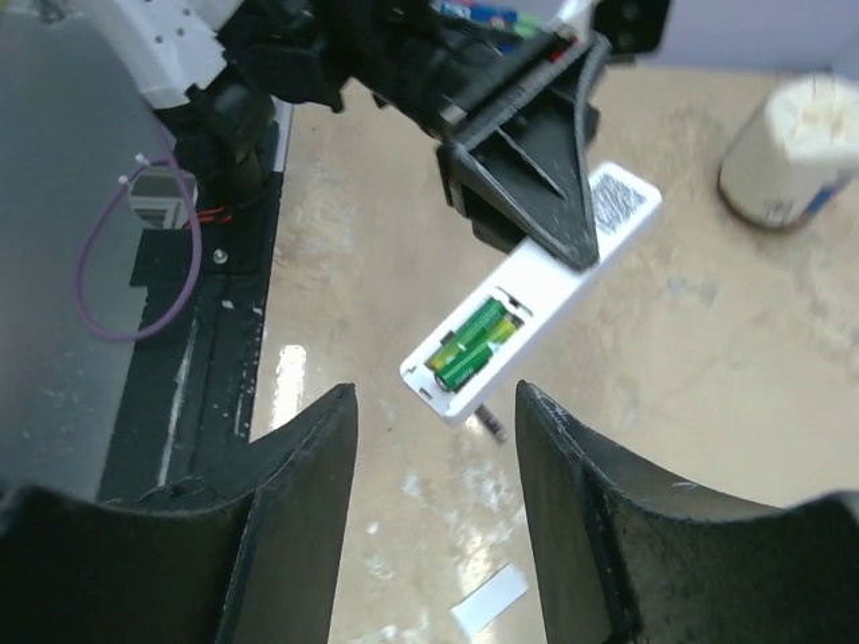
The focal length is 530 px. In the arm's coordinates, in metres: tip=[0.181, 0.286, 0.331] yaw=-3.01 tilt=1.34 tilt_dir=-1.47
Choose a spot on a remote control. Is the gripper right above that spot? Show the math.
Remote control: at (537, 302)
Going straight down, the gripper lands at: (403, 524)
Error right in the picture ≈ 0.050 m
Error up in the picture ≈ 0.066 m
Picture right, in the arm's axes = (cos(yaw), sin(yaw)) = (cos(-3.01), sin(-3.01)) = (-0.991, -0.131)
Picture up, in the arm's axes = (-sin(yaw), cos(yaw)) = (0.131, -0.991)
Move = error right × picture right + error up × picture up = 0.050 × (-0.991, -0.131) + 0.066 × (0.131, -0.991) = (-0.041, -0.072) m
New position = tip + move = (0.181, 0.286) + (-0.041, -0.072) = (0.140, 0.214) m
Length of the move = √((-0.041)² + (-0.072)²) = 0.083 m
Lined up (within 0.02 m)? 0.083 ≥ 0.02, so no
